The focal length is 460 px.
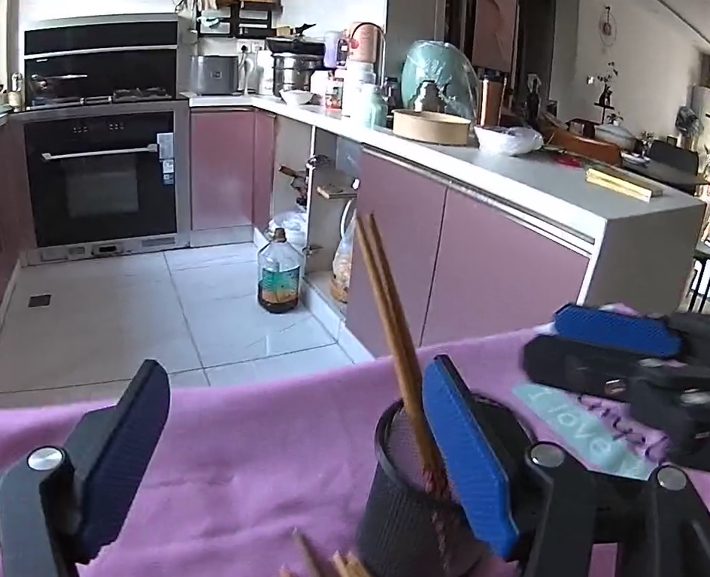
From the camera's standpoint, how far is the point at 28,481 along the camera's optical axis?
5.9 cm

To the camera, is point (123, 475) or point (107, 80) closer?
point (123, 475)

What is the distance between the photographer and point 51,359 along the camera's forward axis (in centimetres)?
132.8

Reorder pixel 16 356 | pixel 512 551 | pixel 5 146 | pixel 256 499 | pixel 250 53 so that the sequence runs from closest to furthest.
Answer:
pixel 512 551
pixel 256 499
pixel 16 356
pixel 5 146
pixel 250 53

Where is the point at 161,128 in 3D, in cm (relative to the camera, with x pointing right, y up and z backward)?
(-86.4, 71.7, -186.2)

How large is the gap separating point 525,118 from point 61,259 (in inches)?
100.08

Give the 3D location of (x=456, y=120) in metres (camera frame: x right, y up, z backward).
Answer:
(0.264, 0.415, -1.097)

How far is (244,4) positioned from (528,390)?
2587 mm

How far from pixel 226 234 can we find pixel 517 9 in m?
2.966

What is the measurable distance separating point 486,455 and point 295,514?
0.208 meters

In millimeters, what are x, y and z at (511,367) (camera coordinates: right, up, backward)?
(144, -73, -402)

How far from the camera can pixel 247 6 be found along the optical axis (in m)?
2.216

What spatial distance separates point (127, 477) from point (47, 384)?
58.90 inches

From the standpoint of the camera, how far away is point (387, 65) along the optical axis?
1.568 metres

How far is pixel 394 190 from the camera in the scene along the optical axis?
117.1 cm

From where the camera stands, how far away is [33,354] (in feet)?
4.352

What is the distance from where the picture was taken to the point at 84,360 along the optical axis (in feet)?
4.466

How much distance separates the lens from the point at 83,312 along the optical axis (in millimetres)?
1609

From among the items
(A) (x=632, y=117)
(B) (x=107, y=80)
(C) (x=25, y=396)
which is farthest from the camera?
(A) (x=632, y=117)

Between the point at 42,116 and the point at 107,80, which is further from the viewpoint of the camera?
the point at 107,80

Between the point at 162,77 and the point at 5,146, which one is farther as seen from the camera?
the point at 162,77

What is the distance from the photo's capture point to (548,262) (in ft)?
2.517

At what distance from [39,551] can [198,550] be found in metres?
0.206
